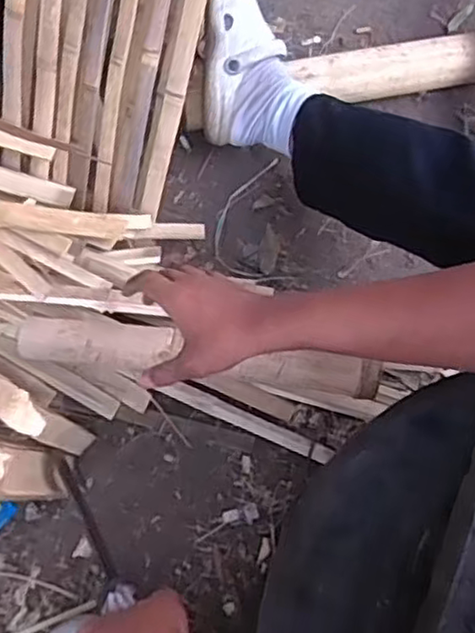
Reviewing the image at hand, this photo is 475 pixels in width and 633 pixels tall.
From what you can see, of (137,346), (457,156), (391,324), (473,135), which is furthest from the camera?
(473,135)

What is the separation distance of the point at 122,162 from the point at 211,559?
483 millimetres

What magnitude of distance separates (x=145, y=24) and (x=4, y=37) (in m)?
0.170

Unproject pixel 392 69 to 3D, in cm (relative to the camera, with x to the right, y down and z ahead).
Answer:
(23.2, -37.0, 94.7)

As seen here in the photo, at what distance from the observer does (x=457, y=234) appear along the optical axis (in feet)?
2.055

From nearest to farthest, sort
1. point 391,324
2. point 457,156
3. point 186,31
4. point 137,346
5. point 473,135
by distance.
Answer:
point 391,324 < point 457,156 < point 186,31 < point 137,346 < point 473,135

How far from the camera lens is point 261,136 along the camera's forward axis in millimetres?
866

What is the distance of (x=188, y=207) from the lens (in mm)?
945

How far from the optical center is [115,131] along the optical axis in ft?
2.677

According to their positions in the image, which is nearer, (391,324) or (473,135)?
(391,324)

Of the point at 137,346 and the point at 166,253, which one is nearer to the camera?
the point at 137,346

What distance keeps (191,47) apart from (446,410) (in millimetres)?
469

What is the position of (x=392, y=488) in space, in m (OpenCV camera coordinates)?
(0.143, 0.154, 0.622)

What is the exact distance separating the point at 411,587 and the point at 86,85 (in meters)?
0.637

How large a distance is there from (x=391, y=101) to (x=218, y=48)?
0.324m

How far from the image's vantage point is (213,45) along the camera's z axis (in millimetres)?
827

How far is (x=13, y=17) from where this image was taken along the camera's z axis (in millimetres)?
757

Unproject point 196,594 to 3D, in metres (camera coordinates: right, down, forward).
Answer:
(-0.042, 0.302, 0.790)

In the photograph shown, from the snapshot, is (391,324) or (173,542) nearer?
(391,324)

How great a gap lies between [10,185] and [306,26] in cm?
54.9

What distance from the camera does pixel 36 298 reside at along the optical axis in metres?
0.800

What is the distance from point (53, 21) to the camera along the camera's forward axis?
75.0cm

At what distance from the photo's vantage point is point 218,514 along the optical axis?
2.695 ft
